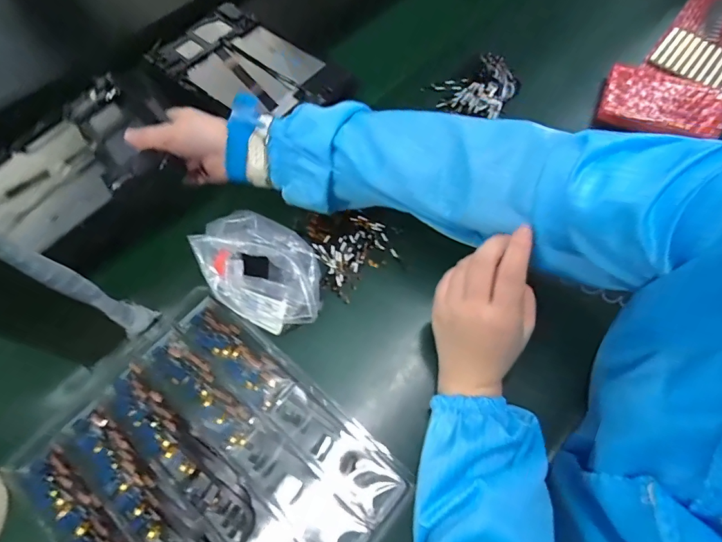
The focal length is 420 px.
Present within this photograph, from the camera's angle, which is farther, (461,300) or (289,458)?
(289,458)

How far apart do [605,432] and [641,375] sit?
0.188ft

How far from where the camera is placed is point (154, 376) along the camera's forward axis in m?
0.386

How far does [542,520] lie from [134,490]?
1.040 feet

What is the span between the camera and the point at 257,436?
1.190 feet

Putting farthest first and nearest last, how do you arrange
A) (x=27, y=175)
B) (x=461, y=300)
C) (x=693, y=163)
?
(x=27, y=175) > (x=461, y=300) > (x=693, y=163)

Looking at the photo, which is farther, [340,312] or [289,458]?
[340,312]

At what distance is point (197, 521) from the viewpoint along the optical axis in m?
0.333

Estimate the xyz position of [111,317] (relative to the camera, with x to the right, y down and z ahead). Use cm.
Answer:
(-21.6, 4.0, 36.9)

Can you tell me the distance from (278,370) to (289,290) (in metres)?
0.074

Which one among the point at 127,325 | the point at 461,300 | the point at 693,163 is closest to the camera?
the point at 693,163

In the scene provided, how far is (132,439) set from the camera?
361 mm

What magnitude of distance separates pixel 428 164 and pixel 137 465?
342 millimetres

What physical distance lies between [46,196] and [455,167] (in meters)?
0.390

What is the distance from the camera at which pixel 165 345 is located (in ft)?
1.312

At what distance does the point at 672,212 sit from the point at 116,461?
441 millimetres

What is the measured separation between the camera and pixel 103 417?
0.369 m

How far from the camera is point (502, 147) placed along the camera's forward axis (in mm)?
307

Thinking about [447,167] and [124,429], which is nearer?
[447,167]

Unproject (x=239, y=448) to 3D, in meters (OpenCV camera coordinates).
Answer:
(-0.102, 0.150, 0.359)

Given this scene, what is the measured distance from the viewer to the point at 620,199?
0.248m

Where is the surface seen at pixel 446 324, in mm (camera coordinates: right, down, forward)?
(67, 41, 320)

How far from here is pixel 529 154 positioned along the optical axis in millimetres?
296
